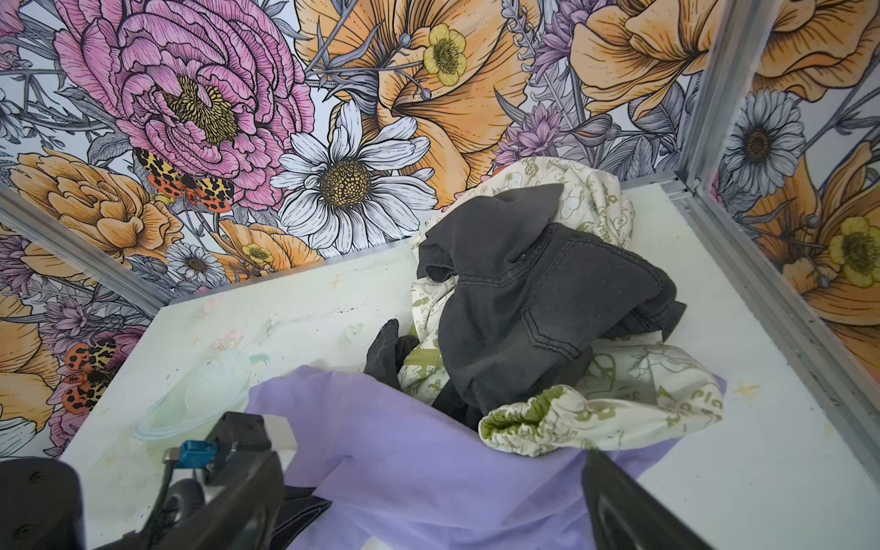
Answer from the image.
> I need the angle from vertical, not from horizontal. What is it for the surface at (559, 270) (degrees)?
74
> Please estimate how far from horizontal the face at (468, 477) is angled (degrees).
30
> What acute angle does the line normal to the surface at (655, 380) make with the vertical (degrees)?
52
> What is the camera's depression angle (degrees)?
45
